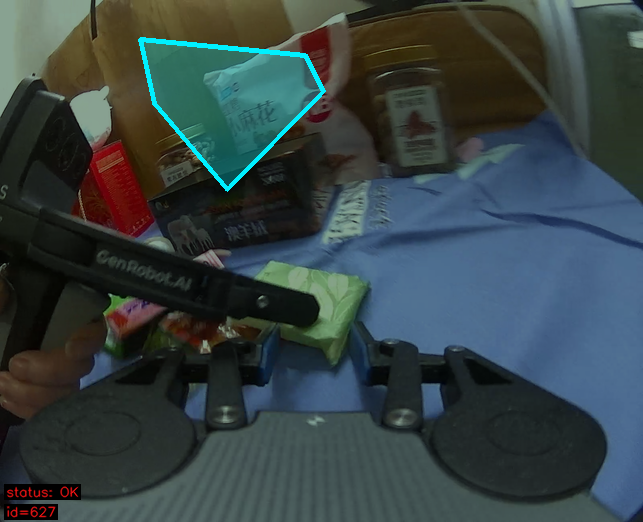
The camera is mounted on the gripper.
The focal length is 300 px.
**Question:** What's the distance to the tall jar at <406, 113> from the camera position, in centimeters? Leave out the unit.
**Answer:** 32.4

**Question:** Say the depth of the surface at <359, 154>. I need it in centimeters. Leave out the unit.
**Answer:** 39.6

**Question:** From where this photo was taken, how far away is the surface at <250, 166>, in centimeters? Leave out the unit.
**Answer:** 28.0

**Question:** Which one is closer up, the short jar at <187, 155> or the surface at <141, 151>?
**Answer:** short jar at <187, 155>

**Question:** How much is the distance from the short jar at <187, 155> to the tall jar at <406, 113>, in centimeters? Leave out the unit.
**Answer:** 33.5

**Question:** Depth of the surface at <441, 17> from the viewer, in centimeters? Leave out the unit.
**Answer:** 30.6

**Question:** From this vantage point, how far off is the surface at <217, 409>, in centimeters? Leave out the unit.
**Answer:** 5.9

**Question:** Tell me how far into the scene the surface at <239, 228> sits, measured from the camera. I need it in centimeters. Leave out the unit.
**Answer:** 32.1

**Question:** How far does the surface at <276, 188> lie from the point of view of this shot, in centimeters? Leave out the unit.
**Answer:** 28.7

